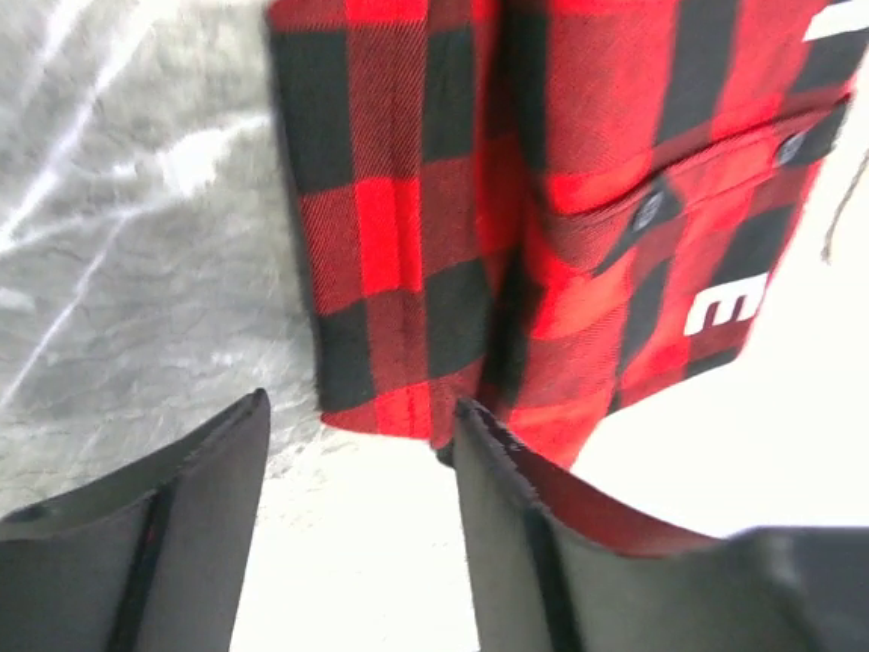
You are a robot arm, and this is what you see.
In the pointing direction, the distance still to close between the jaws and the plaid shirt at (555, 168) is 5.8 centimetres.
Measured along the approach axis, the fingertips are short of the dark button at (789, 149) by 11.6 centimetres.
The TCP must translate sideways to align with the plaid shirt at (555, 168), by 5.2 centimetres to the right.
Seen from the wrist camera, the dark button at (789, 149) is offset from the fingertips by 15.7 centimetres to the right.
